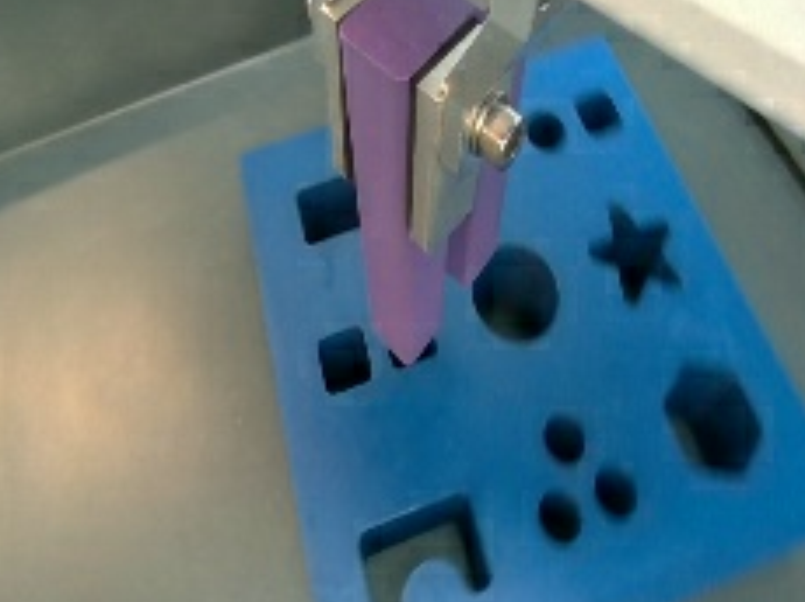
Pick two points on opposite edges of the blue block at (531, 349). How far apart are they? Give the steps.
Actual span ≈ 22.8 cm
Edges: (291, 457), (723, 265)
Span in the image = sqrt((723 - 291)^2 + (457 - 265)^2) = 473 px
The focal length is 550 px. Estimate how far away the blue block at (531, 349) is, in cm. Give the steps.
Depth = focal length * actual span / span in the image = 550 * 22.8 / 473 = 26.5 cm
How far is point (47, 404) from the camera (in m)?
0.315
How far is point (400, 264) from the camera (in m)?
0.161
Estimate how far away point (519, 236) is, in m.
0.288
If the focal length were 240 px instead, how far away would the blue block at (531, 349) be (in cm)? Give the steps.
Depth = focal length * actual span / span in the image = 240 * 22.8 / 473 = 11.6 cm
